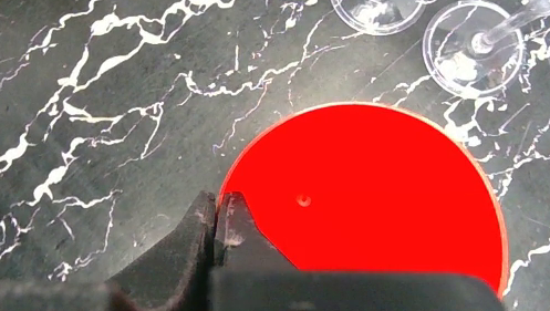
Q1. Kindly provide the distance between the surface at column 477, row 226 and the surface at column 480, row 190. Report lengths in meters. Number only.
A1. 0.011

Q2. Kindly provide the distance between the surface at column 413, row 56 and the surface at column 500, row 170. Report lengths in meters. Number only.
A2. 0.096

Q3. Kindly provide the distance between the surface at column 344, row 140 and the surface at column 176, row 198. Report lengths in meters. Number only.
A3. 0.199

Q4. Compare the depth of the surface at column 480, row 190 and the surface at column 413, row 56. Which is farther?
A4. surface at column 413, row 56

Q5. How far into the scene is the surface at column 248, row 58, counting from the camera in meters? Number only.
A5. 0.332

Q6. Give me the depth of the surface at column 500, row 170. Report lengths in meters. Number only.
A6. 0.331

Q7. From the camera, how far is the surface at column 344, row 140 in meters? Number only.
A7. 0.150

